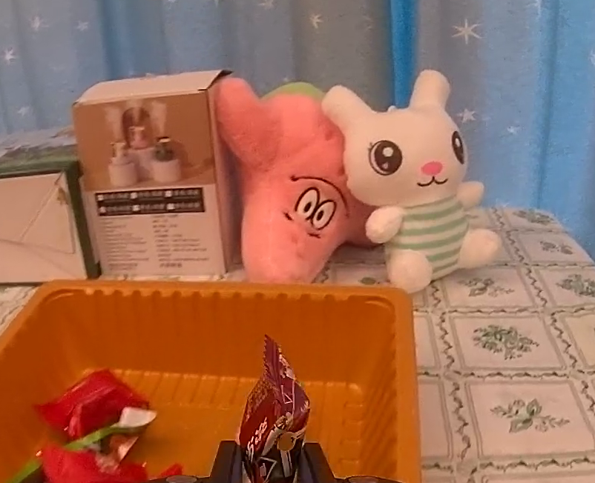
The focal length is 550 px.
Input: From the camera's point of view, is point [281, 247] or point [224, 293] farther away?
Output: point [281, 247]
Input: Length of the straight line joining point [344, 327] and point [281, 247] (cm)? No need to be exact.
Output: 13
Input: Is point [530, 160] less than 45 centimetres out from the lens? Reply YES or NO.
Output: NO
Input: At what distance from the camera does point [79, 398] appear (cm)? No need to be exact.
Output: 33
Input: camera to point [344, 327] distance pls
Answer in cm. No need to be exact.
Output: 37
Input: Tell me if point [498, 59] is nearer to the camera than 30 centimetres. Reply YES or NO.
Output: NO
